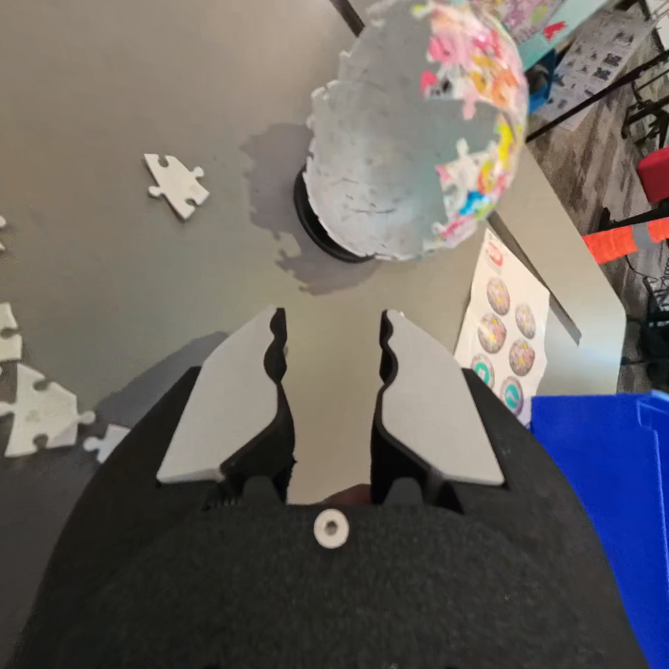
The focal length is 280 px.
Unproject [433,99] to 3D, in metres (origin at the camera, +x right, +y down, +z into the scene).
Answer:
(0.042, -0.098, 0.117)

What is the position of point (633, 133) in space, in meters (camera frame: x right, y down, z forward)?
(3.193, -2.145, 2.993)

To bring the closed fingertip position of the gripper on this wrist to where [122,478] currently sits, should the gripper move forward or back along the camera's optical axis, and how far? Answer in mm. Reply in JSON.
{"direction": "back", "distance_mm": 83}

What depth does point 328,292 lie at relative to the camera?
219 mm

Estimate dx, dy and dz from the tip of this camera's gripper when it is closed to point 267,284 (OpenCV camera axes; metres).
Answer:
(-0.046, -0.025, 0.052)

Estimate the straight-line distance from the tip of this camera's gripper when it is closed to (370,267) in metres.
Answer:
0.11

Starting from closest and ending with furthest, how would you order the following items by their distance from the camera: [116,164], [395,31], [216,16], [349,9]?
[395,31] < [116,164] < [216,16] < [349,9]

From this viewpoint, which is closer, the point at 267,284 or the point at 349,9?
the point at 267,284

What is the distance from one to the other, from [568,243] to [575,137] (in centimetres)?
277.4

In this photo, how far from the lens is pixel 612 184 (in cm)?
252.1

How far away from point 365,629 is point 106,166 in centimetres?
22.3

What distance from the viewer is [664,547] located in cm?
21.7

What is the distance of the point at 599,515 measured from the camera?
255mm

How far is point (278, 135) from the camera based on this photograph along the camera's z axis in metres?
0.21

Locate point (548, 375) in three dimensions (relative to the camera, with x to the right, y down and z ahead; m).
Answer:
(0.275, 0.053, 0.361)

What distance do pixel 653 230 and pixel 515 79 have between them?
5.986 feet

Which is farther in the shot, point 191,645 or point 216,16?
point 216,16

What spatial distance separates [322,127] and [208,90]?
0.10 meters

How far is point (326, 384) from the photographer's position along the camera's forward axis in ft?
0.69

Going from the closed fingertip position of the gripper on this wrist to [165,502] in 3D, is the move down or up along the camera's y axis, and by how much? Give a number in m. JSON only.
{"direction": "down", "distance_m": 0.044}

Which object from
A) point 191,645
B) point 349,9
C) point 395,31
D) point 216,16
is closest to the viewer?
point 191,645

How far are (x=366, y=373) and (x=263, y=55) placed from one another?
0.26 meters

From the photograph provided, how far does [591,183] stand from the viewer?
7.471ft

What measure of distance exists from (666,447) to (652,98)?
17.225 feet

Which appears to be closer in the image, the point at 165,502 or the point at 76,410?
the point at 165,502

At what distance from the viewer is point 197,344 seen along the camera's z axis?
17.0cm

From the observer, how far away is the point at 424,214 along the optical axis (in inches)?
5.59
